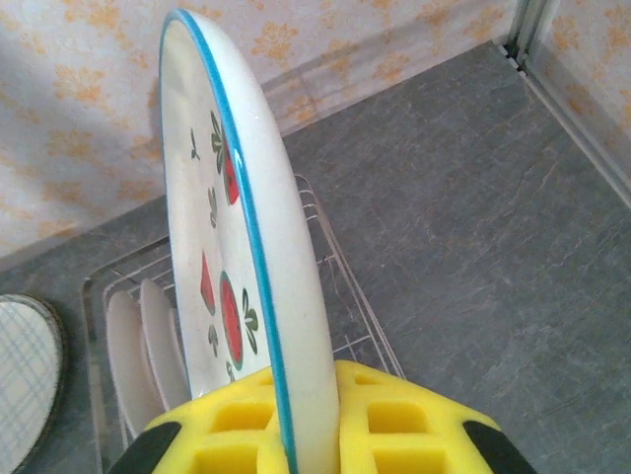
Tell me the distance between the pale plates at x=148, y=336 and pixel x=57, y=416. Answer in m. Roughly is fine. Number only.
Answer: 0.31
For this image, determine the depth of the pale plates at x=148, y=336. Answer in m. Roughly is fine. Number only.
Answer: 0.35
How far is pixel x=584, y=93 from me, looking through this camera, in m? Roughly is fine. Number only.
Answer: 0.53
